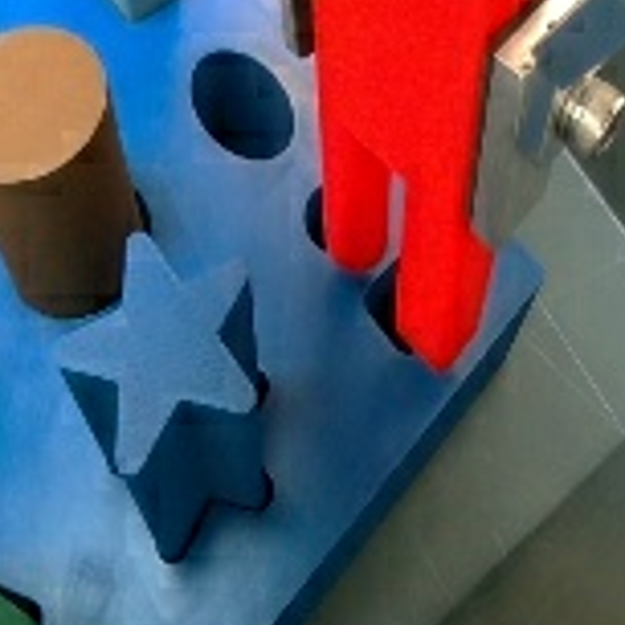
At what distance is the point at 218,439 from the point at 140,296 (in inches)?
1.16

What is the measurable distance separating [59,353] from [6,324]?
68mm

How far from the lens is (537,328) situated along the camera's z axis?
0.257 metres

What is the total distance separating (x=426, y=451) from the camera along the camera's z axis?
0.711 feet

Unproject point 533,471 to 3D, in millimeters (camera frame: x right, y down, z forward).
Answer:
(82, 44, 235)

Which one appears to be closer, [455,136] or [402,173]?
[455,136]

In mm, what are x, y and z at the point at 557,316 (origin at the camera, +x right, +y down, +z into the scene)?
(103, 1, 259)

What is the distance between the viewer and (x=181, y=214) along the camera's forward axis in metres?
0.214

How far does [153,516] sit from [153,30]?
0.497 ft

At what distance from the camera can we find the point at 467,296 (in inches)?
6.28

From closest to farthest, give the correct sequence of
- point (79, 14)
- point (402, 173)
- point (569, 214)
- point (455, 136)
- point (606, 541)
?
point (455, 136) < point (402, 173) < point (606, 541) < point (79, 14) < point (569, 214)

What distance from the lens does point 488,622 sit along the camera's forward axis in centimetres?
20.2

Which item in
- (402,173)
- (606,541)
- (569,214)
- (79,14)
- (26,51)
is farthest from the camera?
(569,214)

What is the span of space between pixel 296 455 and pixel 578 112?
0.367ft

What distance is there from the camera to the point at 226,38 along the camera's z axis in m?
0.245

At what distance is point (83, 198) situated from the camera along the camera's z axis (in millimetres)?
170

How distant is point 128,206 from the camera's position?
192 millimetres

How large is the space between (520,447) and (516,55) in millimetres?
162

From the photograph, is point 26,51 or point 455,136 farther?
point 26,51

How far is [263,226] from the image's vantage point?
0.213 m

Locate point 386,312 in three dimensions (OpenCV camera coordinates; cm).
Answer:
(2.7, 0.0, 23.1)

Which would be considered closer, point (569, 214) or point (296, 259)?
point (296, 259)

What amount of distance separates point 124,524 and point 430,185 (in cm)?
10.6
